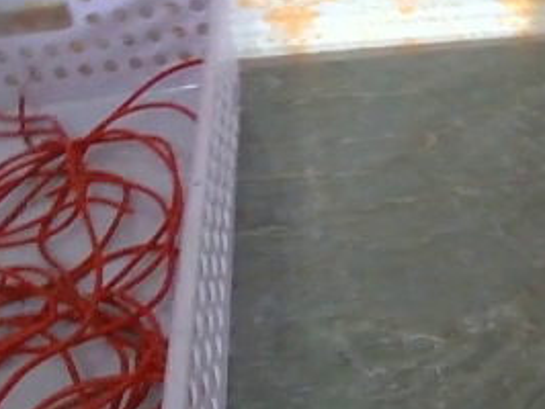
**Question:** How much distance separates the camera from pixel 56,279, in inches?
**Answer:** ~14.9 inches

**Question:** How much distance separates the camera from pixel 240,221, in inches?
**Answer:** ~15.8 inches

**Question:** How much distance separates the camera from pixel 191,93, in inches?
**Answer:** ~18.5 inches

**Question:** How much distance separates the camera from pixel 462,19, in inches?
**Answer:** ~19.1 inches

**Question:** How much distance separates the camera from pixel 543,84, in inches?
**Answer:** ~17.3 inches

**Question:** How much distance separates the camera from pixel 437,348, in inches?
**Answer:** ~12.6 inches

